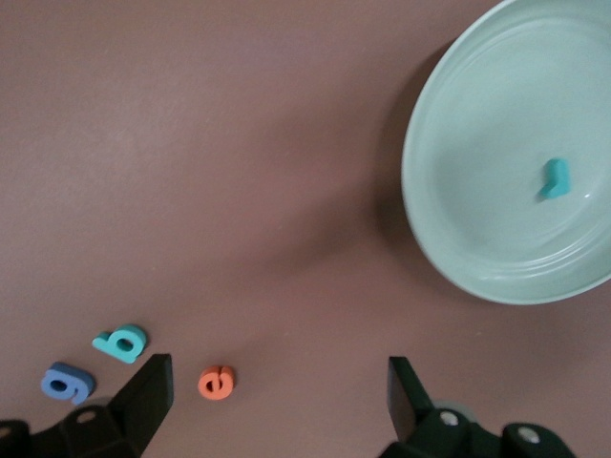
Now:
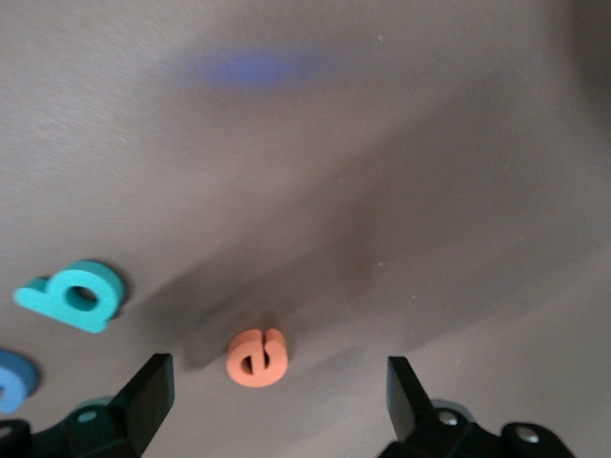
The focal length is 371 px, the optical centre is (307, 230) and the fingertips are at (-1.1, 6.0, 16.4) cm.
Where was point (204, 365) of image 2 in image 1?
[185, 386]
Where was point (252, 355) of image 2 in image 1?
[212, 380]
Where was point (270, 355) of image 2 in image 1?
[223, 381]
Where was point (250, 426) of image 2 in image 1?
[210, 424]
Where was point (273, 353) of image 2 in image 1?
[224, 380]
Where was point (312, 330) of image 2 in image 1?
[248, 368]
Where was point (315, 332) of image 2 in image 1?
[250, 370]
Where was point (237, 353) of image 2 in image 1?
[204, 379]
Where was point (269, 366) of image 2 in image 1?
[222, 388]
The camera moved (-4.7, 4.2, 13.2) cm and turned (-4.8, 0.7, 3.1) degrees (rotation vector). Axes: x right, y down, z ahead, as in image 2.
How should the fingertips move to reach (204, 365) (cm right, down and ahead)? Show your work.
In image 1: (185, 386)
Lens distortion: small, but the point shifts too little to triangulate reliably
Depth ≈ 16.1 cm
Right of the camera = (x − centre x) × depth / focal length = (204 − 307) × 16.1 / 371 = -4.5 cm
Down from the camera = (y − centre y) × depth / focal length = (365 − 230) × 16.1 / 371 = 5.9 cm
From the fingertips = (right, down, depth) − fingertips = (-4.5, 5.9, 16.1) − (-1.1, 6.0, 16.4) = (-3.4, -0.1, -0.3) cm
Between the fingers? maybe
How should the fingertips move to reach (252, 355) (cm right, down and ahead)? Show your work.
In image 1: (212, 380)
Lens distortion: small
Corrected for the turn = (212, 380) rotated by (4.8, -0.7, -3.1) degrees = (217, 350)
Shift in x = 217 − 252 = -35 px
Pixels from centre = 217 − 307 = -90 px
Depth = (focal length × move right − pixels from centre × move ahead) / shift = (371 × (-4.7) − (-90) × 13.2) / (-35) = (-1743.7 − (-1188)) / (-35) = -555.7 / (-35) = 15.9 cm
Right of the camera = (x − centre x) × depth / focal length = (252 − 307) × 15.9 / 371 = -2.4 cm
Down from the camera = (y − centre y) × depth / focal length = (355 − 230) × 15.9 / 371 = 5.4 cm
From the fingertips = (right, down, depth) − fingertips = (-2.4, 5.4, 15.9) − (-1.1, 6.0, 16.4) = (-1.3, -0.6, -0.5) cm
Between the fingers? yes
